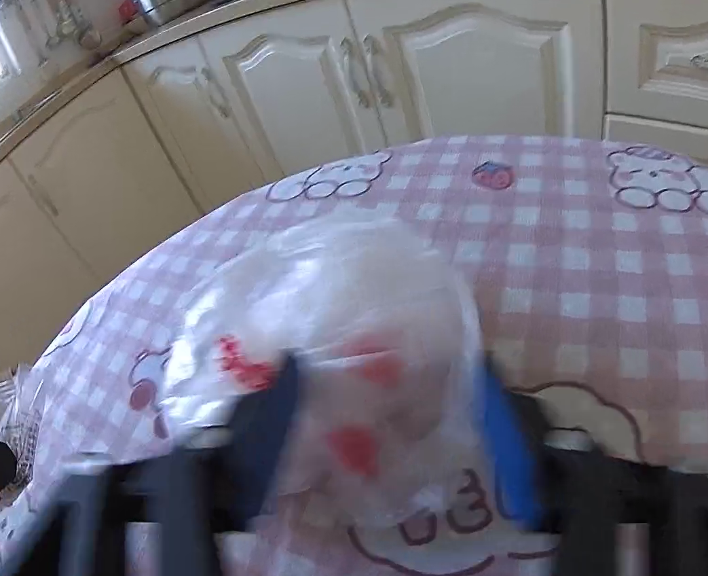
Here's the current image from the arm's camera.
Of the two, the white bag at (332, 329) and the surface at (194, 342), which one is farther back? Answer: surface at (194, 342)
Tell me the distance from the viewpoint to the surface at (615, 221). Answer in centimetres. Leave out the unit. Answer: 16.8
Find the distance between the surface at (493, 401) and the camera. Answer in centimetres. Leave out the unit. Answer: 9.8
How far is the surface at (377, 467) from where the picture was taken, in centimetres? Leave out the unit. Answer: 11.7
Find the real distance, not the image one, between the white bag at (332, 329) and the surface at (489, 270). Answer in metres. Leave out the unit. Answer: 0.087
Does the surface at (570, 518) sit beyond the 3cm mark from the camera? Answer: Yes
